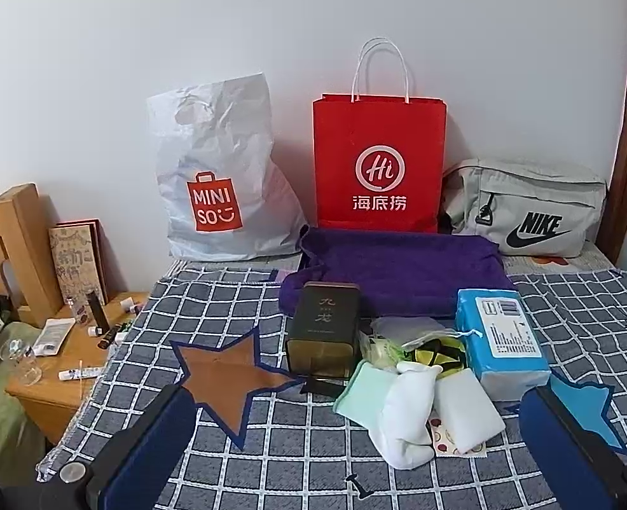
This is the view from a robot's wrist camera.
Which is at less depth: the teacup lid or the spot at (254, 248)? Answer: Teacup lid not found.
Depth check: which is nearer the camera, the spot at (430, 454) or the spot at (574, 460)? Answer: The spot at (574, 460).
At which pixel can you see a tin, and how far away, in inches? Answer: (323, 335), 17 inches
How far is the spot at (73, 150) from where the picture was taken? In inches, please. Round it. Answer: 31 inches.
